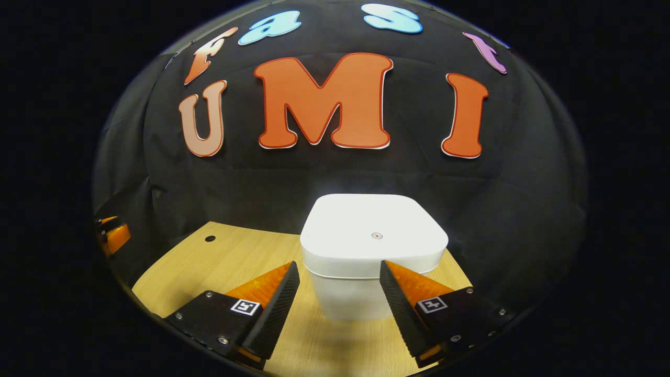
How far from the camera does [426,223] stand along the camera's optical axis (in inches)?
8.85

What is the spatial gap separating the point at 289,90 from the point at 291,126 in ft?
0.365

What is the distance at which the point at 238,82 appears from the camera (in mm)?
311

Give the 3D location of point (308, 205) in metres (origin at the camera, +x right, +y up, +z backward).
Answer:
(-0.091, -0.045, -0.534)

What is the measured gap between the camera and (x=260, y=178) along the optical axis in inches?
19.37

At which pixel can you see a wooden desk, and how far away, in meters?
[220,267], 0.406 meters

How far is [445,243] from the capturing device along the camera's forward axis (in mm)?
177

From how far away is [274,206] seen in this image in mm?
554

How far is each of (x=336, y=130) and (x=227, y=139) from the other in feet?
1.116

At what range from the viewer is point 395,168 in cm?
43.6

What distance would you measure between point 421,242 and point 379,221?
0.072m

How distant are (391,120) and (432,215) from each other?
388mm

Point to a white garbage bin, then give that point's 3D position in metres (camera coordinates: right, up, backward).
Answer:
[361, 283], at (0.032, -0.131, -0.185)

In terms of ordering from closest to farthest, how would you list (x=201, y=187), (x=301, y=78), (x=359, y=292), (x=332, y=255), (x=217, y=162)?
1. (x=332, y=255)
2. (x=359, y=292)
3. (x=301, y=78)
4. (x=217, y=162)
5. (x=201, y=187)

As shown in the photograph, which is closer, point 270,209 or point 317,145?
point 317,145

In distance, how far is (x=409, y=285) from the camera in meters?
0.094

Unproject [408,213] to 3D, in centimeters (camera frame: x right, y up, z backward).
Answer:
(12.0, -3.9, -25.9)

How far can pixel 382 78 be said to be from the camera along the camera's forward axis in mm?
298

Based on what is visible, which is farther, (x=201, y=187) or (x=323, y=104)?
(x=201, y=187)
